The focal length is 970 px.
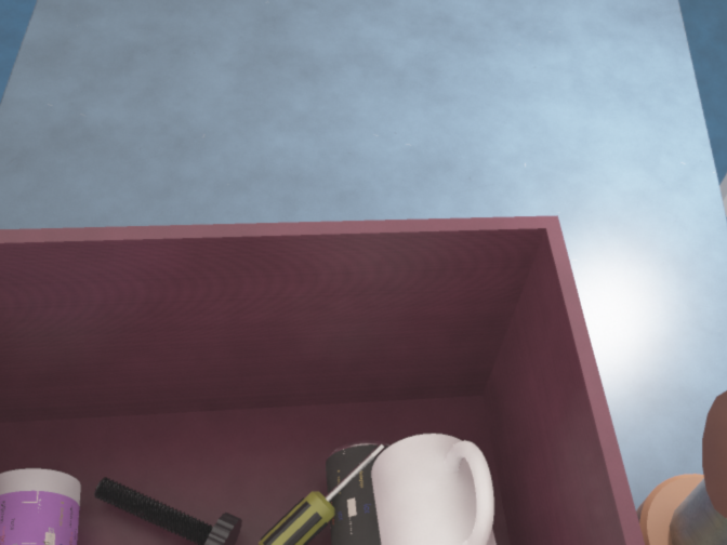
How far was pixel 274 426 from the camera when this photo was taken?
733 mm

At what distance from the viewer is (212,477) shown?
2.319 feet

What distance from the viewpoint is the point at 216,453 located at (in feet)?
2.355

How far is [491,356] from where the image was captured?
2.331 ft

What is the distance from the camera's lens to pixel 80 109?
35.58 inches

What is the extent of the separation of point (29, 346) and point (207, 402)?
0.464ft

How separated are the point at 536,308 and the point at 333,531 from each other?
204mm

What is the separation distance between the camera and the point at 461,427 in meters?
0.744

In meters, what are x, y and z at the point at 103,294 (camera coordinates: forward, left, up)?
(0.598, 0.158, -0.013)

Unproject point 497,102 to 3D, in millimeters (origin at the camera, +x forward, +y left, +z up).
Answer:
(955, -132, 168)

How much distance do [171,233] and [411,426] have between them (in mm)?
272

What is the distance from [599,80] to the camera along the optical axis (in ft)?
3.232

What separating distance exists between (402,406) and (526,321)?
15.7 cm

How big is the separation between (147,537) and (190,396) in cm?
10.3

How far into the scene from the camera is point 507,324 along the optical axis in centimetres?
67.5

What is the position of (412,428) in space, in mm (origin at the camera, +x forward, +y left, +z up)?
(741, -38, -119)

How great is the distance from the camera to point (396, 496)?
23.33 inches

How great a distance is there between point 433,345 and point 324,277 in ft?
0.400
